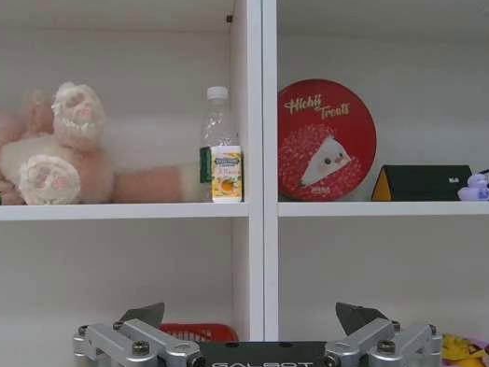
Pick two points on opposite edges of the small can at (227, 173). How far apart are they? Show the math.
Physical size ≈ 4.0 cm
Edges: (212, 174), (241, 173)
Size in the image = √((241 - 212)² + (174 - 173)²) = 29 px
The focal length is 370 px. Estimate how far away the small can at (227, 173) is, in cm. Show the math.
Distance from the camera = focal length × physical size / size in the image = 370 × 4.0 / 29 = 51.0 cm
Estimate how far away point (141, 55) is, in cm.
67.5
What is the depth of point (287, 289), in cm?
73.3
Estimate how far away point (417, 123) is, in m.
0.738
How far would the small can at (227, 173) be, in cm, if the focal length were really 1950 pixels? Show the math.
Distance from the camera = focal length × physical size / size in the image = 1950 × 4.0 / 29 = 269.0 cm
